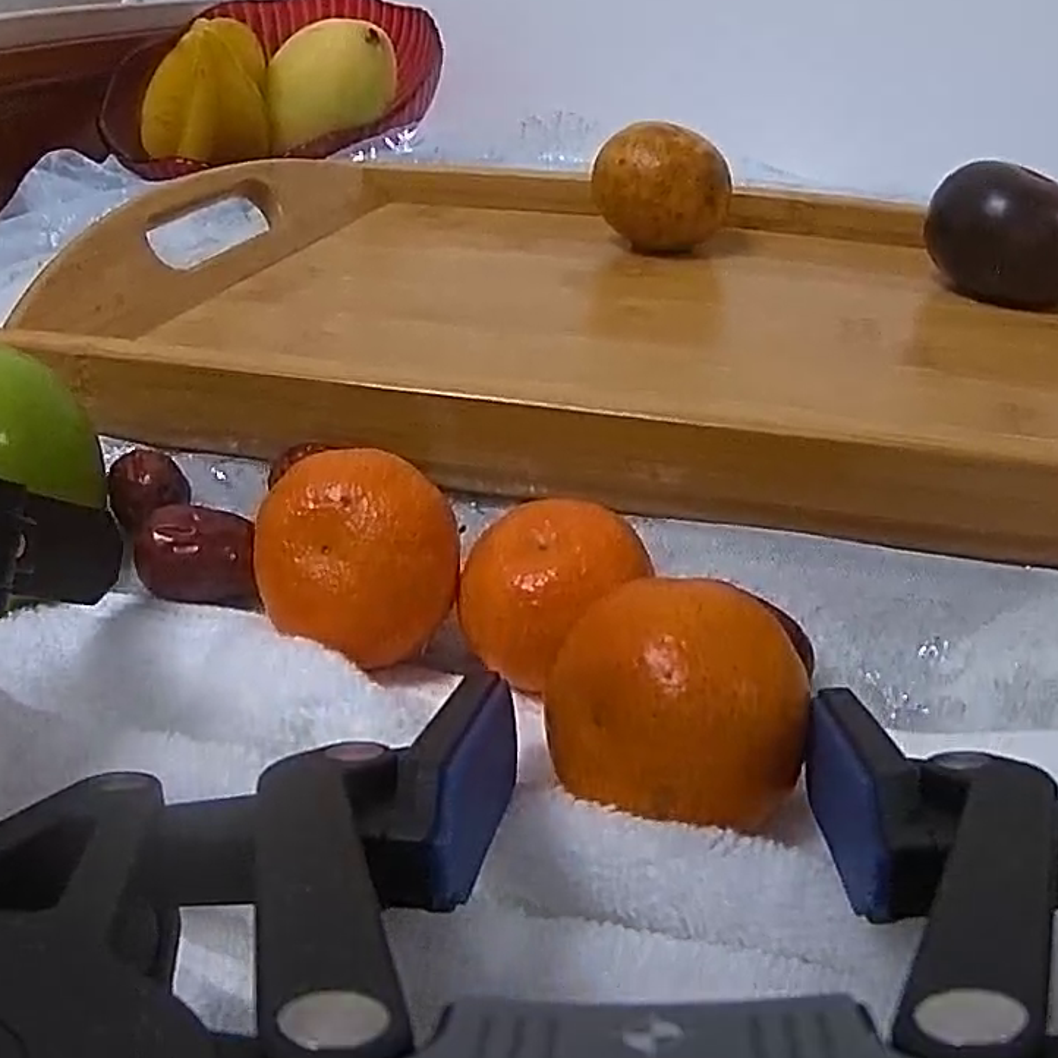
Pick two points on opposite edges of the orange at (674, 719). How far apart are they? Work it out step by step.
Actual size ~ 3.4 cm
Opposite edges: (660, 818), (695, 578)
Size in the image = sqrt((695 - 660)**2 + (818 - 578)**2) = 243 px
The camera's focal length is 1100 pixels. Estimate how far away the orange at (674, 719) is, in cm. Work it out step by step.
Distance = focal length * actual size / size in the image = 1100 * 3.4 / 243 = 15.4 cm
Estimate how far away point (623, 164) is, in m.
0.394
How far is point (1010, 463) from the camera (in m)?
0.217
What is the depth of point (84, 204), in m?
0.512
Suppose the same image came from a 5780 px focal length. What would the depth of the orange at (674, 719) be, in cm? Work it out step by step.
Distance = focal length * actual size / size in the image = 5780 * 3.4 / 243 = 80.9 cm
